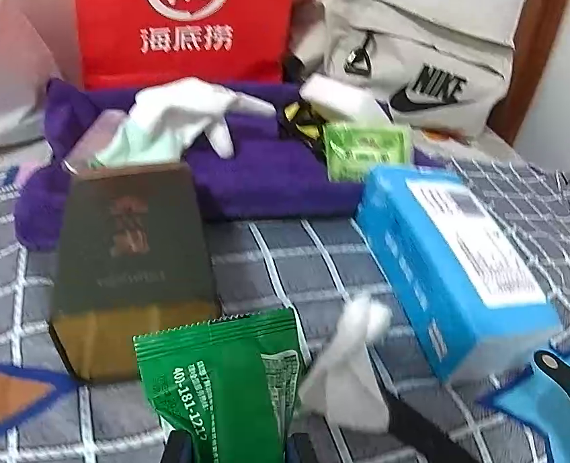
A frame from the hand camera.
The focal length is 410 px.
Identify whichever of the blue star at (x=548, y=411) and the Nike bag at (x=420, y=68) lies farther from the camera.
Nike bag
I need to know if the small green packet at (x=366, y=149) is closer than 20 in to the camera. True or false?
true
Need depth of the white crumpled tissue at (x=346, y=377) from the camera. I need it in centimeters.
20.8
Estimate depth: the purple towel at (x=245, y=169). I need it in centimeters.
36.6
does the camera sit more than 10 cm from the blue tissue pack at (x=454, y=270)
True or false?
true
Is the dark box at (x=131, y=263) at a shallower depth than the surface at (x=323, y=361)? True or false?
true
